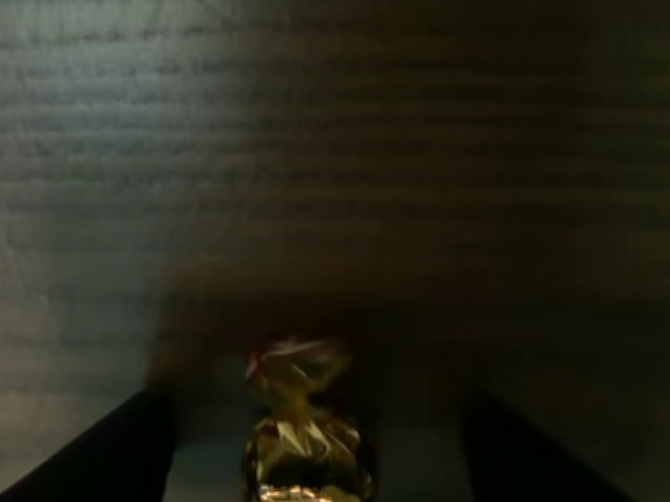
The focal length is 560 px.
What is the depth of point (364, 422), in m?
0.096
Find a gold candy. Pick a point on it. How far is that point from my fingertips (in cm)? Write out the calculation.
Where the fingertips would meet: pixel (325, 396), depth: about 9.9 cm
Gold candy: pixel (311, 458), depth: about 8.7 cm
Ahead = object depth - fingertip depth = 8.7 - 9.9 = -1.2 cm
Right of the fingertips: about -0.2 cm
Down from the fingertips: about 0.6 cm
Distance = sqrt(ahead^2 + right^2 + down^2) = sqrt((-1.2)^2 + (-0.2)^2 + 0.6^2) = 1.4 cm
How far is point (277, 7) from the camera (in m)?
0.075
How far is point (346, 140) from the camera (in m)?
0.081
